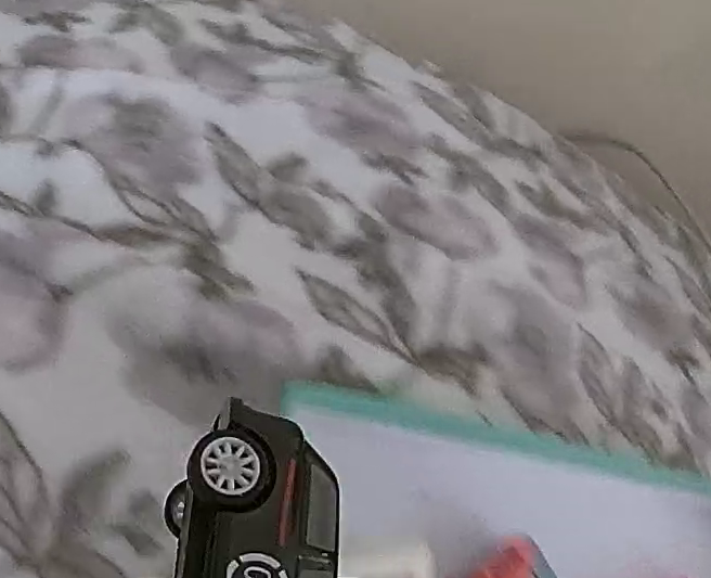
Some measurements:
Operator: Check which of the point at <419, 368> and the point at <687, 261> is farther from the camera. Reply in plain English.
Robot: The point at <687, 261> is farther.
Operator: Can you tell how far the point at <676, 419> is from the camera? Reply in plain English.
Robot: That's 14.0 inches.
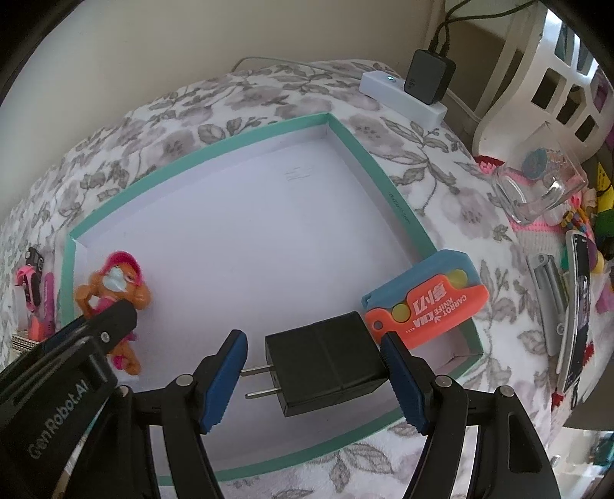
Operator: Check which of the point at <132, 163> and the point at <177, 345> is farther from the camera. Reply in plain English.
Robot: The point at <132, 163> is farther.
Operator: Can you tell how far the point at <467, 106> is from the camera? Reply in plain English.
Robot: That's 9.7 inches.
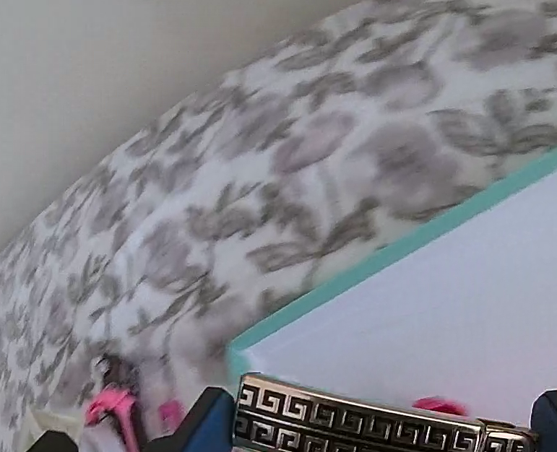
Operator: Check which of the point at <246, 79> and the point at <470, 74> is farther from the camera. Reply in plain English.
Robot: The point at <246, 79> is farther.
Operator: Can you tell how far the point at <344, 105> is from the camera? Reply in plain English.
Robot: That's 12.7 inches.
